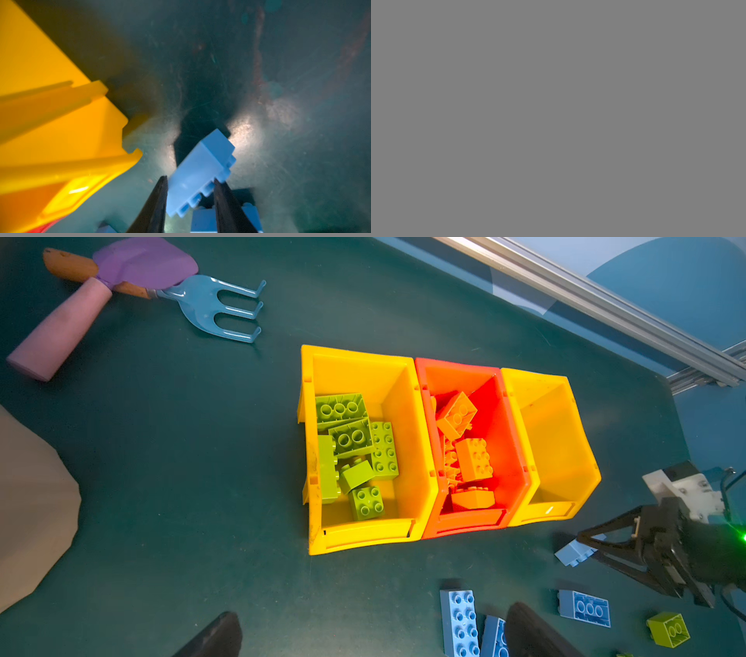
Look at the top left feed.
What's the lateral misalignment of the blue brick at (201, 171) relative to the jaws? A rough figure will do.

My estimate is 1 centimetre to the right.

